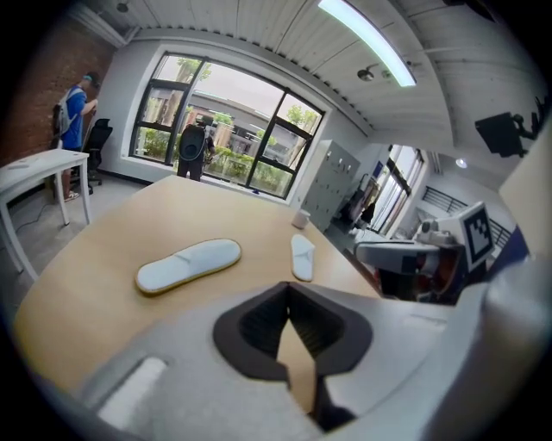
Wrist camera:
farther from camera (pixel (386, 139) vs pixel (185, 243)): pixel (386, 139)
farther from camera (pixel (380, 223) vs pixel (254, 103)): pixel (380, 223)
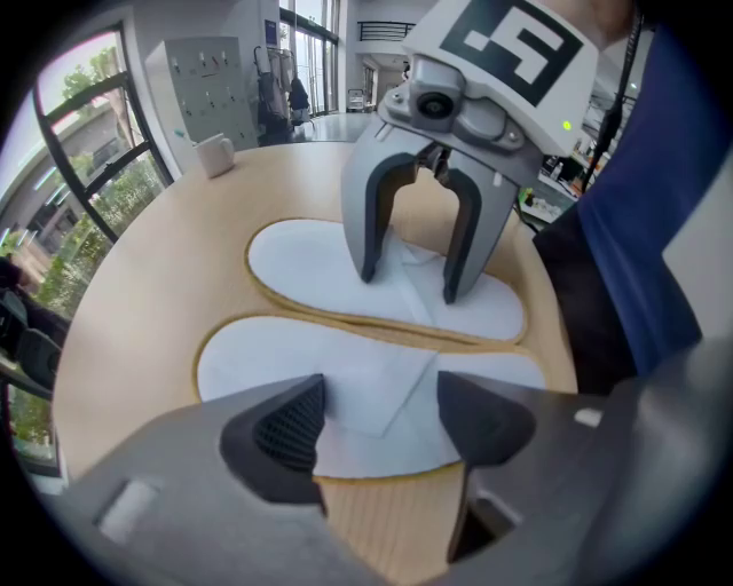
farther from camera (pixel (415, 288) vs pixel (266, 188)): pixel (266, 188)
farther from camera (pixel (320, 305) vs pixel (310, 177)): pixel (310, 177)
